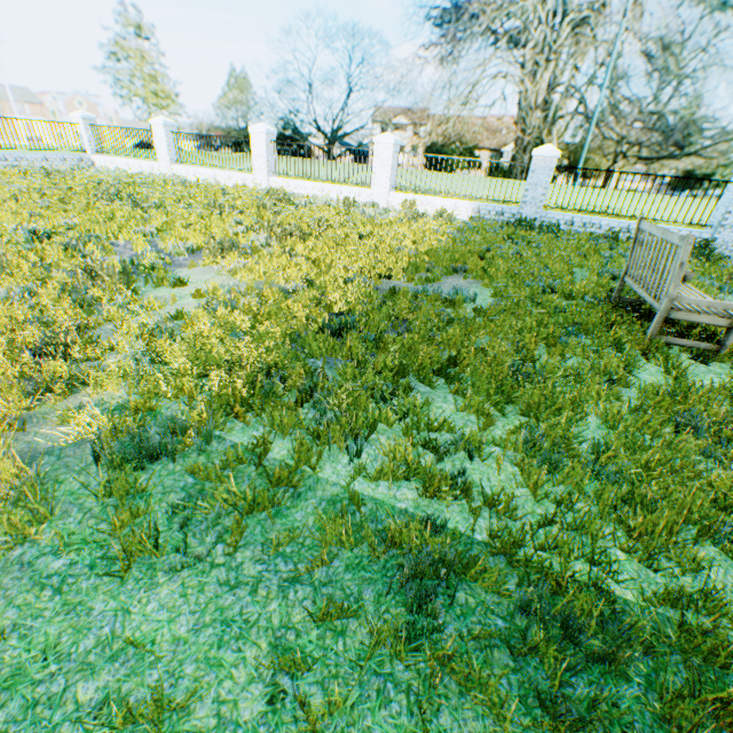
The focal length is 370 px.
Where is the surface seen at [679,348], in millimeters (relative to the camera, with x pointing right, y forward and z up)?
(4190, 4902, 237)

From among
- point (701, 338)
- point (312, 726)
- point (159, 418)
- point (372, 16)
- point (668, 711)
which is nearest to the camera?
point (312, 726)

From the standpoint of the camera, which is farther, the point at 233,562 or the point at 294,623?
the point at 233,562

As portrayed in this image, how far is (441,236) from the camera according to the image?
9625mm

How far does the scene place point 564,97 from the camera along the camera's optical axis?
51781mm

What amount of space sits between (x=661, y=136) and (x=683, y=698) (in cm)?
7098

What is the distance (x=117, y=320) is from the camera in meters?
4.28

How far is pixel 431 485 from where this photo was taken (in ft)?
8.09

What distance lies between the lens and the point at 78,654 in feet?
5.22

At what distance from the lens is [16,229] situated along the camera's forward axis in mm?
6934

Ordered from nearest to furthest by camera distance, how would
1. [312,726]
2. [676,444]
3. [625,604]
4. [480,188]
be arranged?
[312,726], [625,604], [676,444], [480,188]

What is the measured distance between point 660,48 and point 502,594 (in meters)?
70.9

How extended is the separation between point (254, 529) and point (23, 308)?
13.1 ft

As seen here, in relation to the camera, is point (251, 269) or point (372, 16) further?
point (372, 16)

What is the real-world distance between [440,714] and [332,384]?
86.1 inches

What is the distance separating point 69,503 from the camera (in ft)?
7.28

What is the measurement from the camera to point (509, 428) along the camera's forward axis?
3061 mm

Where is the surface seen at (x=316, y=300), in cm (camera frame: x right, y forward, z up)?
(-69, 506, 91)

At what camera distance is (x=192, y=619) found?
68.5 inches

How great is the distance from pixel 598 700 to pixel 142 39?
65661 millimetres

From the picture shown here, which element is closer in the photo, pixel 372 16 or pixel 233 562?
pixel 233 562

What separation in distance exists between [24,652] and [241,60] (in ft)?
213

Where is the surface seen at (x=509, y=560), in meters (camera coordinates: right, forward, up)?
(0.82, 2.10, -1.11)
